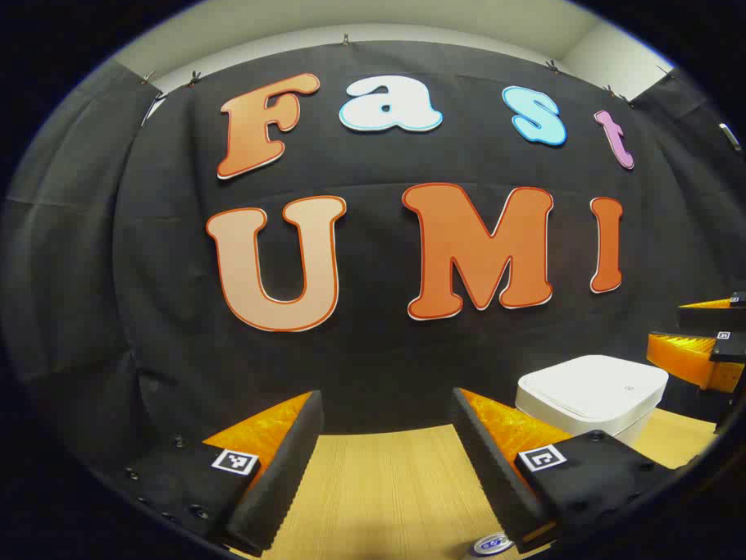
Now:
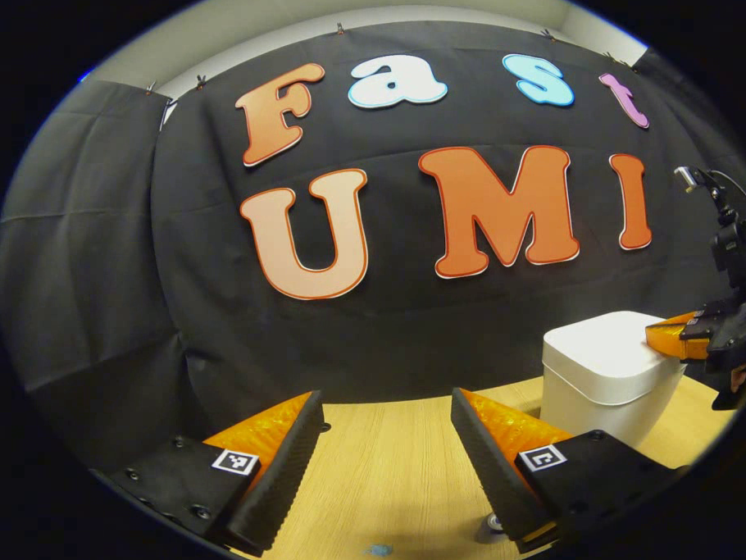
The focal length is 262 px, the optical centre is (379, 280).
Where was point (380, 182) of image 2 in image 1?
[360, 213]
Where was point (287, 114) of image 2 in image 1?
[272, 126]
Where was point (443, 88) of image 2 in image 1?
[438, 117]
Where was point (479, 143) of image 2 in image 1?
[466, 180]
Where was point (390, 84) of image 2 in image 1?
[384, 107]
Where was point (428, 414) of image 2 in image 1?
[393, 447]
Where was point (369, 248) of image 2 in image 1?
[340, 283]
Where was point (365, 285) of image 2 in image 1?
[332, 322]
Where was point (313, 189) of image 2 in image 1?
[287, 213]
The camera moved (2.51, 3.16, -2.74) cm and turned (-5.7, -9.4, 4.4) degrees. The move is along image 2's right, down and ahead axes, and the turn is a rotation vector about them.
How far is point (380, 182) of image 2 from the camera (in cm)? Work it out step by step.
In image 1: (360, 213)
Lens distortion: too large to triangulate
Depth by eye ≈ 50.3 cm
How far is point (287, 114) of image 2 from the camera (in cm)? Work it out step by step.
In image 1: (272, 126)
Lens distortion: too large to triangulate
Depth by eye ≈ 51.3 cm
